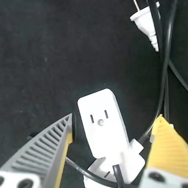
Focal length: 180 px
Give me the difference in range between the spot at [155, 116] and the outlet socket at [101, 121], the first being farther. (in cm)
3.0 cm
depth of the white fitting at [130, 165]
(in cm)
14.4 cm
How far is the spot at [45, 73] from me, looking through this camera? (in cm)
15.4 cm
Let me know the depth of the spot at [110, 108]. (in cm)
13.5 cm
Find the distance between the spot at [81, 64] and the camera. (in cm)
15.7 cm
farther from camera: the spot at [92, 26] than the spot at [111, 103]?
yes
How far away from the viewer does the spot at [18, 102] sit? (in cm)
15.3 cm
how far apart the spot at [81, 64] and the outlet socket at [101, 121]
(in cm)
5.4 cm
